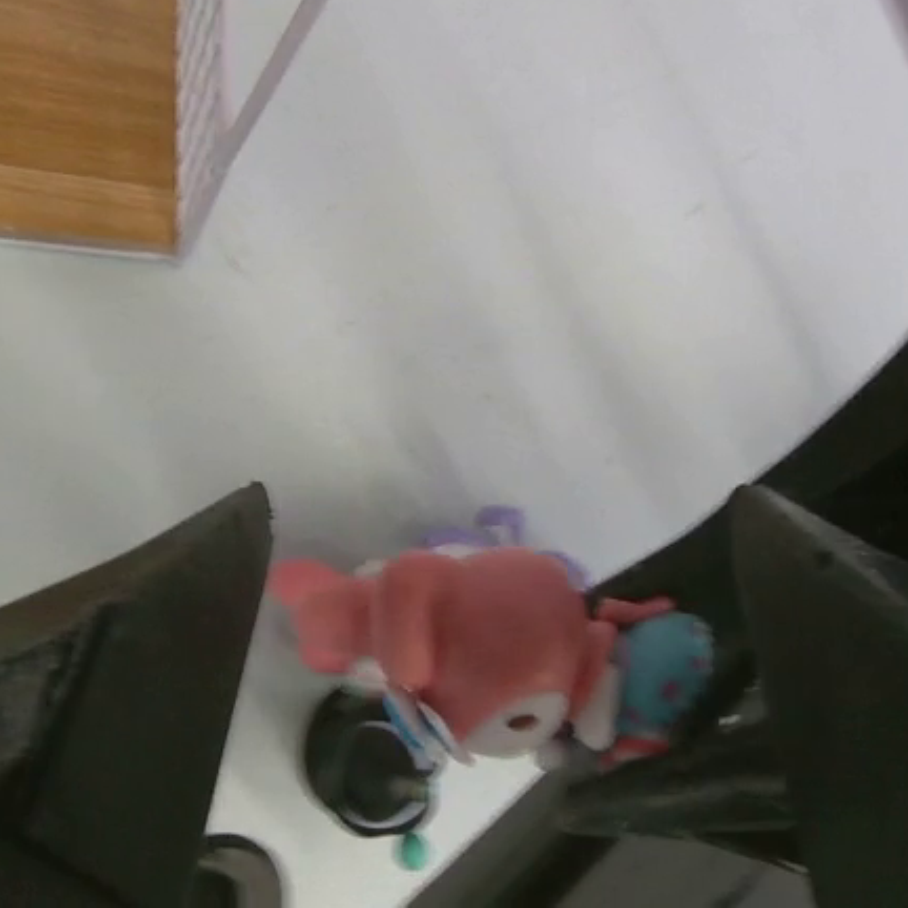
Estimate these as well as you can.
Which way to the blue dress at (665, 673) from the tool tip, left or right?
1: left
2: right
2
